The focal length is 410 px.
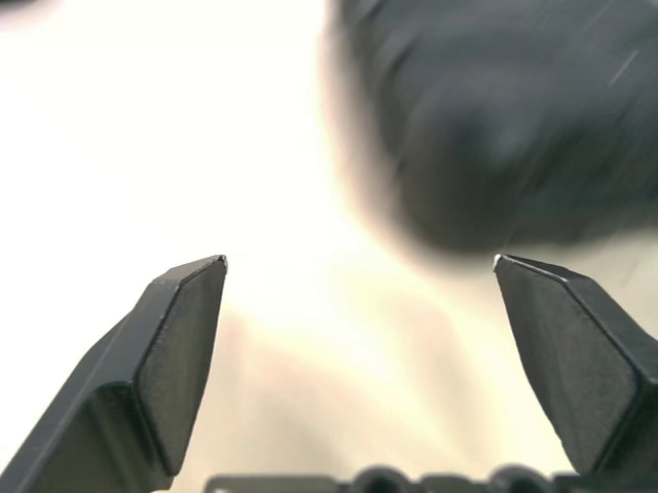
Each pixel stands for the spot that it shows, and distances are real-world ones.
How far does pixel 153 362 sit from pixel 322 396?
0.074m

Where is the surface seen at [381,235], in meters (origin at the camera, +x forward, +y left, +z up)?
(0.164, -0.022, 0.005)

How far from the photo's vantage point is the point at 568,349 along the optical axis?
73 millimetres

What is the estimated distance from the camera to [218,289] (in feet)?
0.326

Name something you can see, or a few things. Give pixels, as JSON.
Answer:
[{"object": "blurred case", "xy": [494, 114]}]

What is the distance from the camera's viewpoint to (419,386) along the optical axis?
12.8 centimetres

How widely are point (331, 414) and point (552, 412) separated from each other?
66mm

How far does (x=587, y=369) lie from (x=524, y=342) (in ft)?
0.070

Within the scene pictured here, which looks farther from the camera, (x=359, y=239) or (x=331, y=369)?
(x=359, y=239)

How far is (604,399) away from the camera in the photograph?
6.4 cm

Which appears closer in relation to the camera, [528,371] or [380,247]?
[528,371]

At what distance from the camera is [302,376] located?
12.9 centimetres

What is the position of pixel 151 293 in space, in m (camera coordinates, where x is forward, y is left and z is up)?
(0.074, 0.032, -0.008)

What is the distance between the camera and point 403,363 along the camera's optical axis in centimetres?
13.3

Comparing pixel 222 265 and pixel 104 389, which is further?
pixel 222 265

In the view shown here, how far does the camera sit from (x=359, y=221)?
17.0 cm

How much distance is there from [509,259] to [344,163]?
0.359 feet

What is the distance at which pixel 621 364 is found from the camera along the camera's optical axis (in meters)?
0.061
